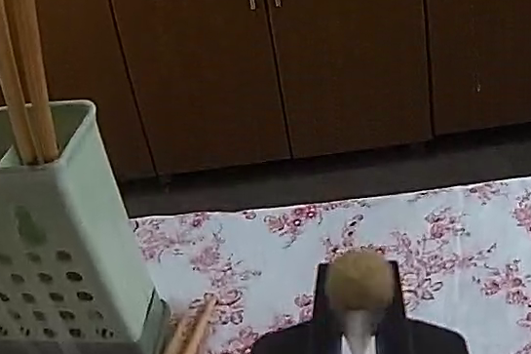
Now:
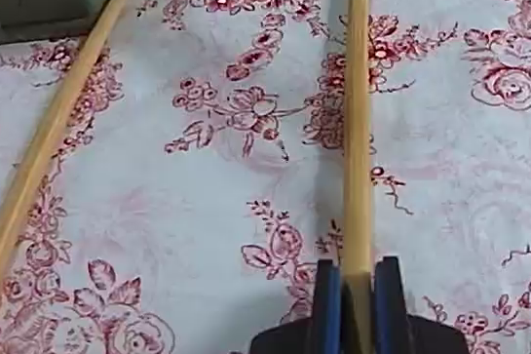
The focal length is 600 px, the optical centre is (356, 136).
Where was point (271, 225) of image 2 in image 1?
out of view
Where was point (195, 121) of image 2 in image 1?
out of view
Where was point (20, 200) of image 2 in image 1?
out of view
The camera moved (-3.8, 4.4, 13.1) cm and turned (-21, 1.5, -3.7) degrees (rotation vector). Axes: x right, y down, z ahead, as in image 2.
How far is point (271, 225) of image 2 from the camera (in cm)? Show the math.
Same point in image 1: out of view, so can't triangulate
Estimated depth ≈ 14.1 cm
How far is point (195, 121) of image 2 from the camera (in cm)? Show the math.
Same point in image 1: out of view, so can't triangulate
Estimated depth ≈ 16.3 cm
